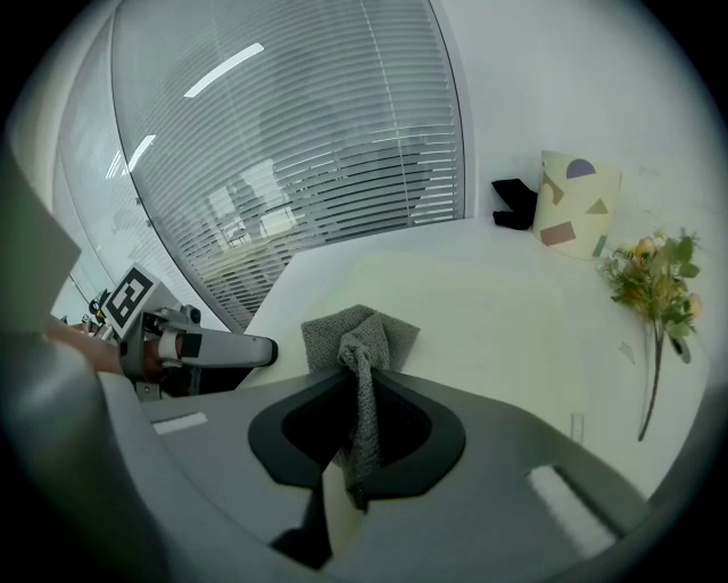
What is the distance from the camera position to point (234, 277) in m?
0.603

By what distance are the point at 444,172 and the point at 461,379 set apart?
47.2 centimetres

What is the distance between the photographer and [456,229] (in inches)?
14.74

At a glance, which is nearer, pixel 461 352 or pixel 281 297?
pixel 461 352

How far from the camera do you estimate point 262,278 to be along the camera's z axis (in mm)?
607

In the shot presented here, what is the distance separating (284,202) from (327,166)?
0.508 feet

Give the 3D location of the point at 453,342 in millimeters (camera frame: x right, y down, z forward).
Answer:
(99, 61, 174)

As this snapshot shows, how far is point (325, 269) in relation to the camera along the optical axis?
0.362 m

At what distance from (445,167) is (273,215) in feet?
1.636

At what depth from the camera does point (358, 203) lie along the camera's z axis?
0.442 metres

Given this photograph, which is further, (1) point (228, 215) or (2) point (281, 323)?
(1) point (228, 215)

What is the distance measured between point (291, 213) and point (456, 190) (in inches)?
18.41

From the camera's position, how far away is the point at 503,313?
178 millimetres

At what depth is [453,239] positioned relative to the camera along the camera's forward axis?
0.340m

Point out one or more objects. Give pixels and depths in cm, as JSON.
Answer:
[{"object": "board", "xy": [479, 306], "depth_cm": 19.7}, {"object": "cloth", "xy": [361, 364], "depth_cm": 9.6}]

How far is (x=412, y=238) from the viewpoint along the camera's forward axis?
387 millimetres

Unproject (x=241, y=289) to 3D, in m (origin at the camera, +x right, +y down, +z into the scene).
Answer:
(-0.525, 0.009, 0.645)

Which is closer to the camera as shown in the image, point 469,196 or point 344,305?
point 344,305
